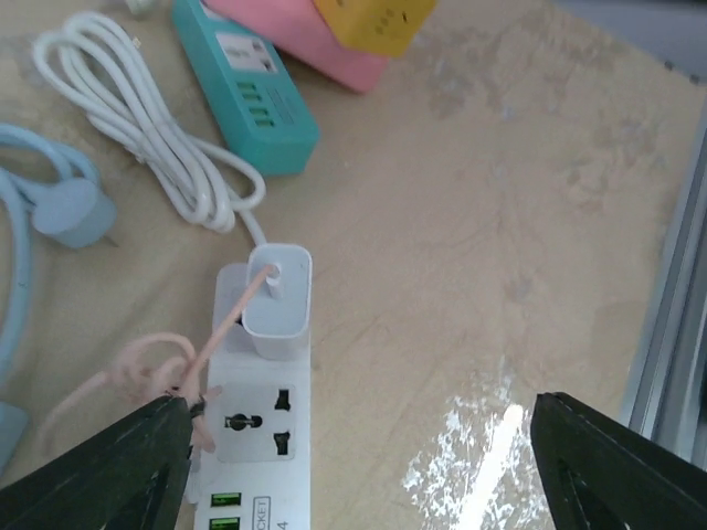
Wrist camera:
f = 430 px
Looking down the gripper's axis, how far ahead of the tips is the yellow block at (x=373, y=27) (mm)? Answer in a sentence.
Counting only the direction the gripper points, the yellow block at (x=373, y=27) is ahead of the jaw tips by 253 mm.

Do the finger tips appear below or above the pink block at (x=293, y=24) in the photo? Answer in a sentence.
In the photo, the finger tips are below the pink block at (x=293, y=24).

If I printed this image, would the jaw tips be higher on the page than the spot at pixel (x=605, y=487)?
Yes.

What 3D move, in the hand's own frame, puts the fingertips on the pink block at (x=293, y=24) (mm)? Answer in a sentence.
In the end effector's own frame, reaching the pink block at (x=293, y=24) takes a move of 46 mm left, 95 mm up and 263 mm forward.

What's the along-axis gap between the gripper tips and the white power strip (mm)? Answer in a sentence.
For the fingertips to be even with the white power strip, the arm must advance 56 mm.

